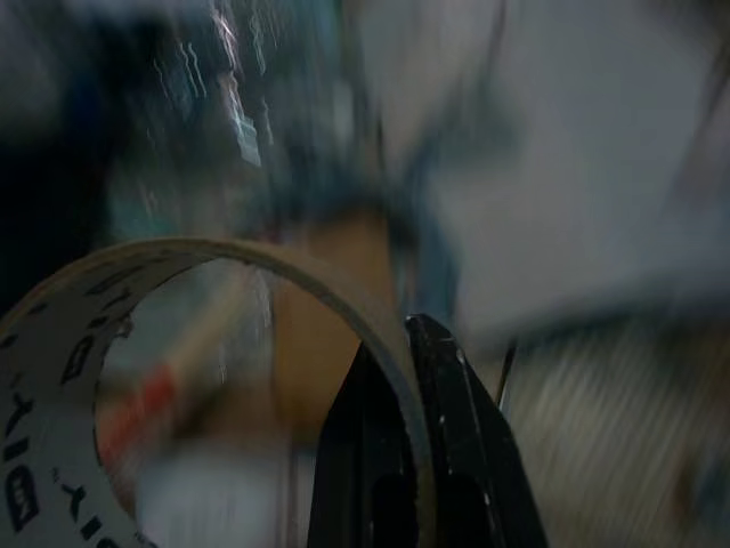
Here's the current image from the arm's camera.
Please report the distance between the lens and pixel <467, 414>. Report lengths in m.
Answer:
0.068
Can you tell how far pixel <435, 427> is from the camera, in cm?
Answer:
6.6
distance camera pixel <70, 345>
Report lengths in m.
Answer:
0.091
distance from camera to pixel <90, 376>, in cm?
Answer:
9.8
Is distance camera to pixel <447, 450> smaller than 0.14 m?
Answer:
yep
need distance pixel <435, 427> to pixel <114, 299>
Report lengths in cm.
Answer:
6.6
